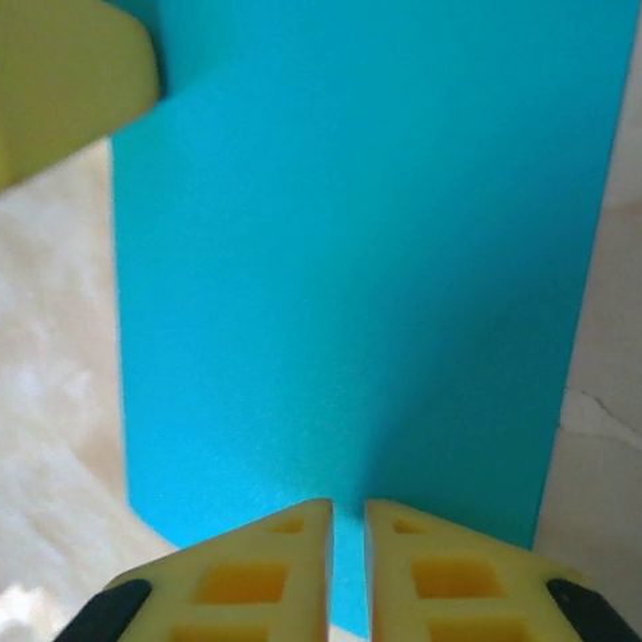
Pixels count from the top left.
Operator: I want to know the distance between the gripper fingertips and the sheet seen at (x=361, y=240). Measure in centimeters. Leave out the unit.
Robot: 5
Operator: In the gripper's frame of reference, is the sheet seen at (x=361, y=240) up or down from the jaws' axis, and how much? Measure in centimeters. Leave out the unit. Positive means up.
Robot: 5
